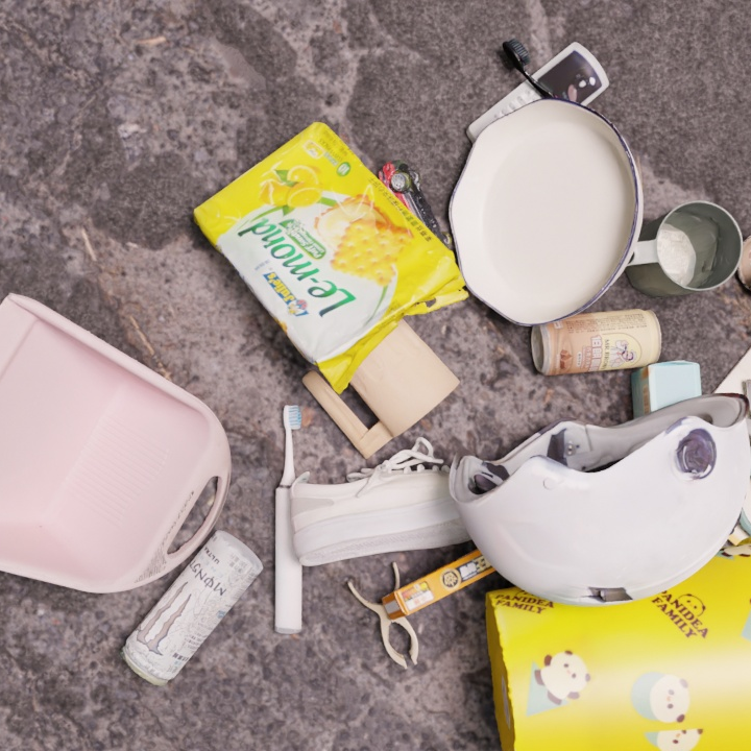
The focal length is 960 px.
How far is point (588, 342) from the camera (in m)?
0.917
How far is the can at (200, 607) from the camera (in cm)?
91.1
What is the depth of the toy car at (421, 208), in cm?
93.6
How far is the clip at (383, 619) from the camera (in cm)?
94.2
